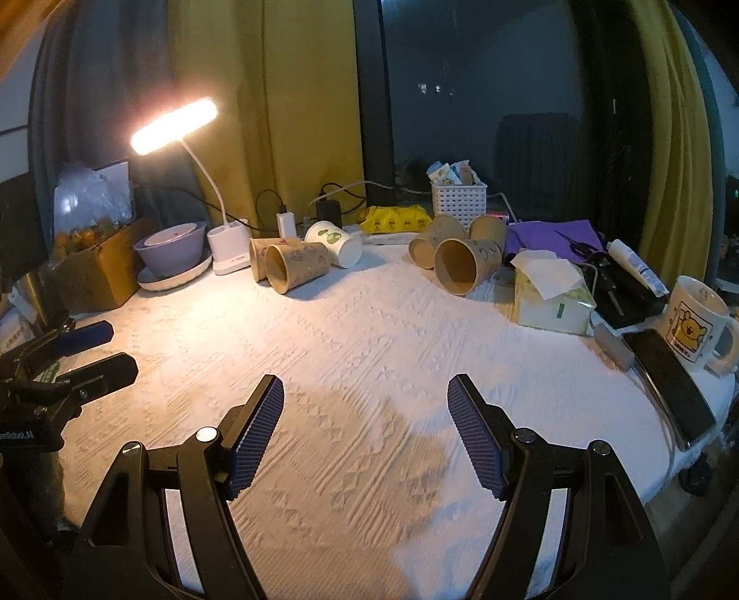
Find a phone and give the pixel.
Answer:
(668, 383)

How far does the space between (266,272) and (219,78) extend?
1.275 feet

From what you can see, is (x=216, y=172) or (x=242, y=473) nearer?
(x=242, y=473)

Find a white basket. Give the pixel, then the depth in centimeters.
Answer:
(457, 201), 47.3 centimeters

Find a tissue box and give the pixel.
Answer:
[554, 302]

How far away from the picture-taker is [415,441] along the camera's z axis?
0.191 m

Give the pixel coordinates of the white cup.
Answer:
(335, 243)

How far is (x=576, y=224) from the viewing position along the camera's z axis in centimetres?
43.9

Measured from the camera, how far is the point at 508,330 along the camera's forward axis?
0.286m

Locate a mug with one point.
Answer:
(693, 321)

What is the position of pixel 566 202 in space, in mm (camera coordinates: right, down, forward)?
(690, -346, 758)

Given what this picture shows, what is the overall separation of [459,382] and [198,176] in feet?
1.944

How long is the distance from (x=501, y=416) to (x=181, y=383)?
0.299m

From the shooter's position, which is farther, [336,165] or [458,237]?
[336,165]

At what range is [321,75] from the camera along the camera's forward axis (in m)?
0.394

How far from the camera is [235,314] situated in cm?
36.5

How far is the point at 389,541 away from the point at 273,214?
564 millimetres

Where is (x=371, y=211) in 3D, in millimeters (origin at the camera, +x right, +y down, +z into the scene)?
(10, -178, 538)

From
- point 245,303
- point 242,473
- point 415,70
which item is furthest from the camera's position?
point 415,70

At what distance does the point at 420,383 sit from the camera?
9.49 inches

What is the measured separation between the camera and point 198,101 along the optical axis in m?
0.284

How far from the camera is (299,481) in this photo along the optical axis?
16.7 cm
